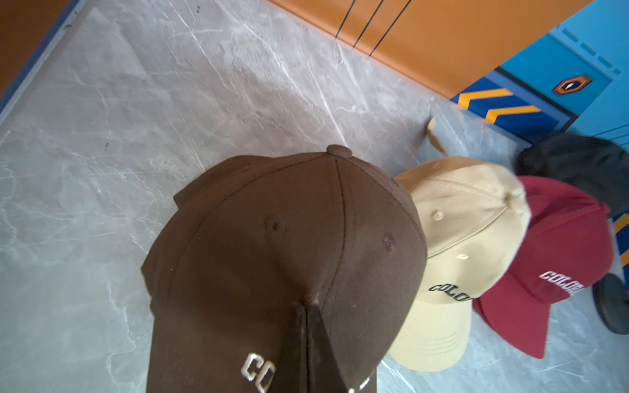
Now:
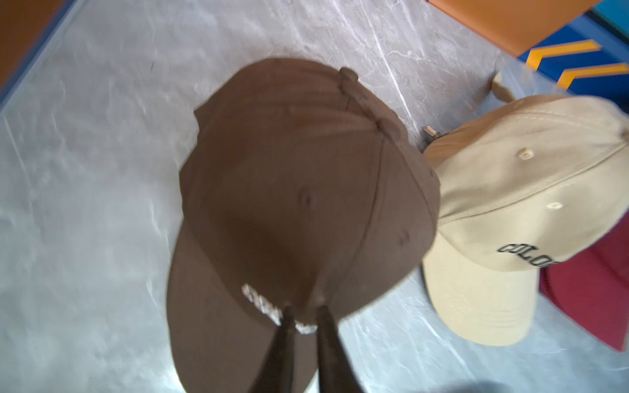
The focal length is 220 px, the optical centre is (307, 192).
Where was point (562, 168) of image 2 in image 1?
[462, 229]
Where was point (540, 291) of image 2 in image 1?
[474, 311]
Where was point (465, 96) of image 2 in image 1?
[405, 142]
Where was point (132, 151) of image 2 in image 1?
[88, 233]
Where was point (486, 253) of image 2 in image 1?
[421, 291]
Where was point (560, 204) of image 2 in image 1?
[466, 256]
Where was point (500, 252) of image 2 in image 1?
[431, 291]
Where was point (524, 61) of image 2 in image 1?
[456, 102]
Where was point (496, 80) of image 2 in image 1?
[430, 126]
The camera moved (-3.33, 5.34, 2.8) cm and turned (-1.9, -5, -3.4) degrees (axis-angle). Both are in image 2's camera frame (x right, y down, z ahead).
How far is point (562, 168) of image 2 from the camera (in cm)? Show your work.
In image 1: (462, 229)
Lens distortion: small
With the camera's turn undone = (462, 229) rotated by (1.9, 5, 3.4) degrees = (489, 234)
Shift in x = 489 - 562 = -73 px
Pixels from centre = 489 - 307 = 182 px
Depth = (focal length × move right - pixels from centre × move ahead) / shift = (220 × (-3.33) - 182 × 2.8) / (-73) = (-732.6 - 509.6) / (-73) = -1242.2 / (-73) = 17.0 cm
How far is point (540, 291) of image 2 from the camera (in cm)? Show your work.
In image 1: (474, 311)
Lens distortion: small, but non-square pixels can throw off triangulation
Depth by eye ≈ 30.4 cm
